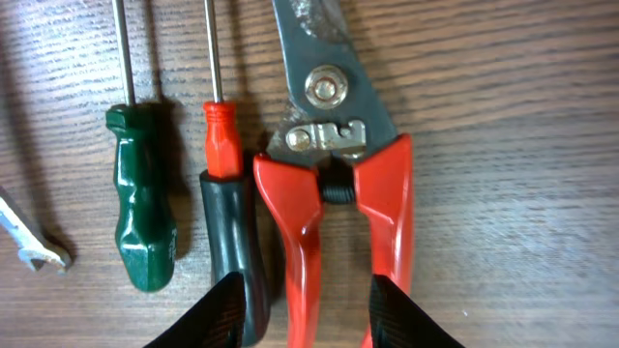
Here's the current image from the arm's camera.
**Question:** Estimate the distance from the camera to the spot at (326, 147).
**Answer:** About 9.8 cm.

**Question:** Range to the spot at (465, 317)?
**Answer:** About 13.3 cm.

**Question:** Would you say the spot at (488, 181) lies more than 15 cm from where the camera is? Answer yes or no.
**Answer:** No.

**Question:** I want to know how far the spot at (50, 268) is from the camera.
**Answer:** About 14.3 cm.

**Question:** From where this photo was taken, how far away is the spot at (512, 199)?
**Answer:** About 11.1 cm.

